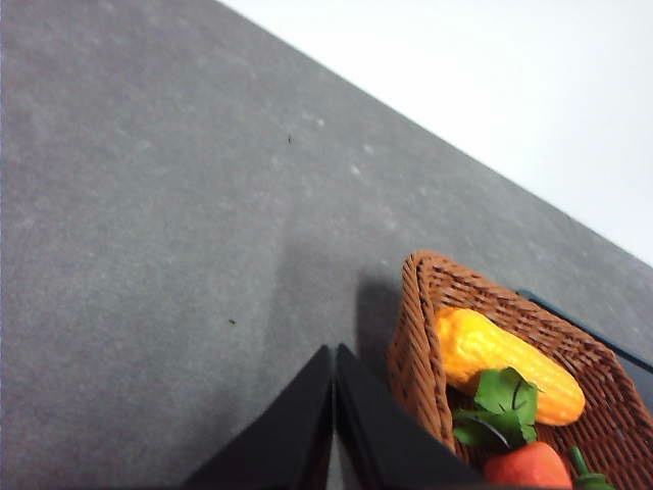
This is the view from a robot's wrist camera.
camera to the spot at (356, 399) distance pls
(in cm) No need to be exact. Say it as you would aloud. nine centimetres
Say how far the spot at (264, 185) is from the spot at (84, 51). (in cm) No need to be exact. Say it as you would aloud. eighteen centimetres
distance camera the spot at (264, 185)
(in cm) No need to be exact. Say it as you would aloud. thirty-eight centimetres
Please tell me the depth of the spot at (526, 197) as seen from the camera. (in cm) No need to be exact. Say it as you would aloud. seventy-nine centimetres
